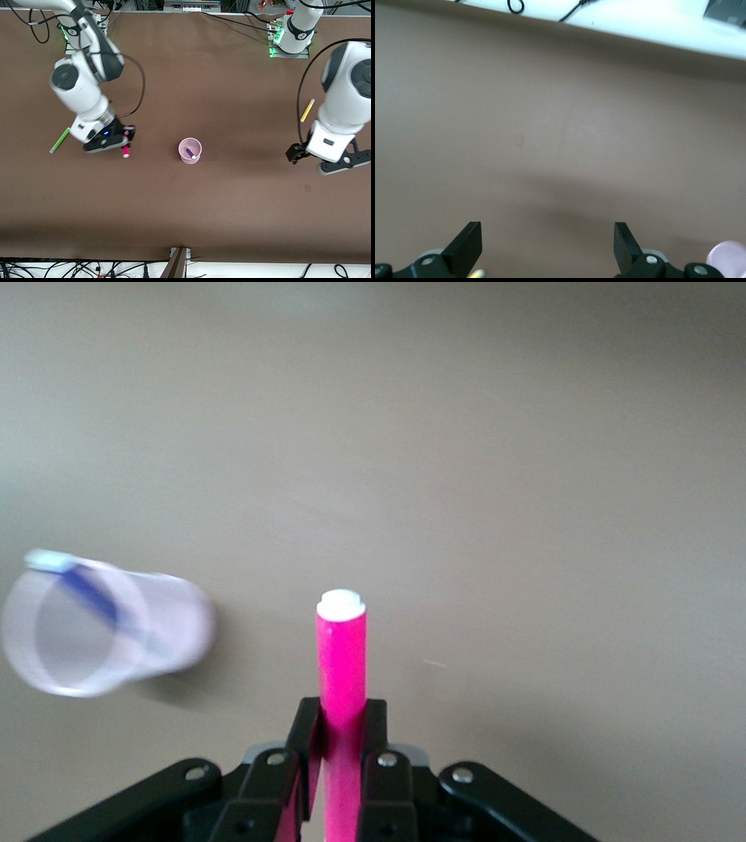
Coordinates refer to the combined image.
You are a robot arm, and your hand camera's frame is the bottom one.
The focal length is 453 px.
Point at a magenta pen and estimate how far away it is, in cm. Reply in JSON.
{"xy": [342, 685], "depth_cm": 14.0}
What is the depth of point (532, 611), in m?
0.345
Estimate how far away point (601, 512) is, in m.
0.344
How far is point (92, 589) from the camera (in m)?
0.301
